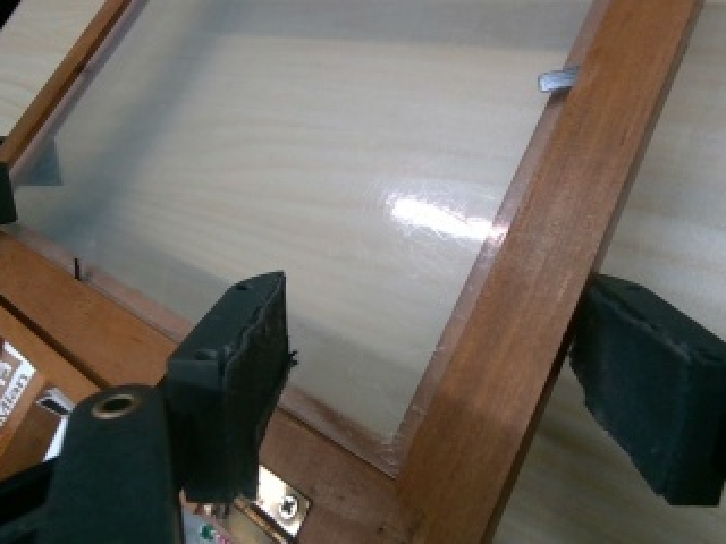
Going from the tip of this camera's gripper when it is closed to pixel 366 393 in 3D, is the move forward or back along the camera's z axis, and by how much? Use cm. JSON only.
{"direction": "forward", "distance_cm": 4.1}

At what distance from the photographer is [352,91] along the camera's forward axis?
0.20 metres

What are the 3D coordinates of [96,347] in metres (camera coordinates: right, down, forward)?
(-0.075, 0.021, 0.142)

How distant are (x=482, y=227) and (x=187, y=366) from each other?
111 mm

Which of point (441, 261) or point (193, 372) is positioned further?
point (441, 261)

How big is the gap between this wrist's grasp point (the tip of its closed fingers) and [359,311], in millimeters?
56

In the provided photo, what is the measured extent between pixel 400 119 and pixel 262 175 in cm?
6.4

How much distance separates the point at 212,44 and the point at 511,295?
248 millimetres

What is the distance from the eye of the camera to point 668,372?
65 mm

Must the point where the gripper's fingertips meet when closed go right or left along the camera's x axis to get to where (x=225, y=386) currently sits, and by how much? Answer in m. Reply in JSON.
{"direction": "left", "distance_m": 0.033}

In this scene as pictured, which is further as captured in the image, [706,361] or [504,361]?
[504,361]

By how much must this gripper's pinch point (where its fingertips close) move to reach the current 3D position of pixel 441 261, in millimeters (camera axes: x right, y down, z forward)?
(11, -10, 46)

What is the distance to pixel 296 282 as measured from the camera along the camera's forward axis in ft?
0.60

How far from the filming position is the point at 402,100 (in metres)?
0.19

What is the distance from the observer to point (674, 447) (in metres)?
0.06

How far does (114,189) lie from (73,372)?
0.15 metres

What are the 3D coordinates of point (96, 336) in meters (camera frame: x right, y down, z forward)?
(-0.076, 0.019, 0.145)

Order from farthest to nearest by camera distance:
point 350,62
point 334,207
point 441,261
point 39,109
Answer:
point 39,109, point 350,62, point 334,207, point 441,261

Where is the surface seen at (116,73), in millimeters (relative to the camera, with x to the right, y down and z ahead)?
(-150, -122, 307)

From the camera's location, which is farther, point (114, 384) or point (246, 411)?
point (114, 384)

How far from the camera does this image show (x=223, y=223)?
212 millimetres

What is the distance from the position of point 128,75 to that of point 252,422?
29.1 centimetres

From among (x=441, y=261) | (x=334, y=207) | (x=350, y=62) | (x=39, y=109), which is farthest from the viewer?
(x=39, y=109)

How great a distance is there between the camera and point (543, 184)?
0.09 m

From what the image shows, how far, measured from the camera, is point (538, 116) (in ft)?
0.52

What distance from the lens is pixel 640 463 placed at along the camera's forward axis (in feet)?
0.23
